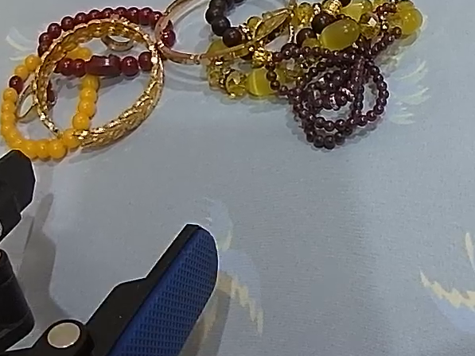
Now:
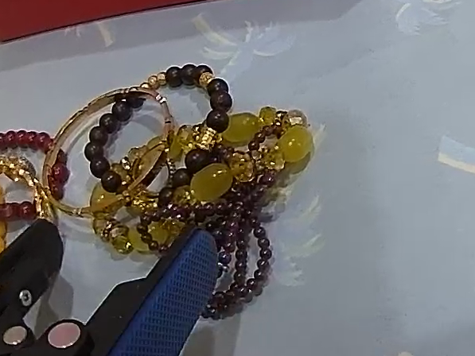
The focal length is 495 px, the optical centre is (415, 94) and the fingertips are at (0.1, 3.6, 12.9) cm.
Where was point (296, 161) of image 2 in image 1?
[406, 35]
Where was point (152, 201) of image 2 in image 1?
[272, 56]
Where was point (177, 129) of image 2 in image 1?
[299, 4]
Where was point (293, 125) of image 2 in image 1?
[405, 8]
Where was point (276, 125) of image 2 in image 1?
[391, 6]
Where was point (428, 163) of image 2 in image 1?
out of view
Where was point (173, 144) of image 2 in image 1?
[297, 12]
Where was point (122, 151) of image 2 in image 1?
[239, 20]
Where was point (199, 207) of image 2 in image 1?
[327, 53]
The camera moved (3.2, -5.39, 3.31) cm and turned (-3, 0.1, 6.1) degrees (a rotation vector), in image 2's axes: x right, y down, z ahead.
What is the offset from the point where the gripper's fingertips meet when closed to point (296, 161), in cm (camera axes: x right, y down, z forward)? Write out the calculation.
Match in image 1: (406, 35)
Lens distortion: small
Corrected for the turn = (406, 35) rotated by (3, -0.1, -6.1) degrees = (397, 10)
Shift in y = 10 - 161 = -151 px
Pixels from centre = 10 - 94 = -84 px
Depth = (focal length × move down - pixels from centre × move ahead) / shift = (495 × (-5.39) - (-84) × 3.31) / (-151) = (-2668.05 - (-278.04)) / (-151) = -2390.01 / (-151) = 15.8 cm
Right of the camera = (x - centre x) × depth / focal length = (296 - 415) × 15.8 / 495 = -3.8 cm
Down from the camera = (y - centre y) × depth / focal length = (161 - 94) × 15.8 / 495 = 2.1 cm
From the fingertips = (right, down, depth) - fingertips = (-3.8, 2.1, 15.8) - (0.1, 3.6, 12.9) = (-3.9, -1.5, 2.9) cm
Between the fingers? no
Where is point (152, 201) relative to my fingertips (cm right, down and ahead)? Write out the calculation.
Match in image 1: (272, 56)
Lens distortion: too large to triangulate
Depth ≈ 14.4 cm
Right of the camera ≈ -8.7 cm
Down from the camera ≈ 3.5 cm
From the fingertips = (right, down, depth) - fingertips = (-8.7, 3.5, 14.4) - (0.1, 3.6, 12.9) = (-8.8, -0.1, 1.5) cm
Between the fingers? no
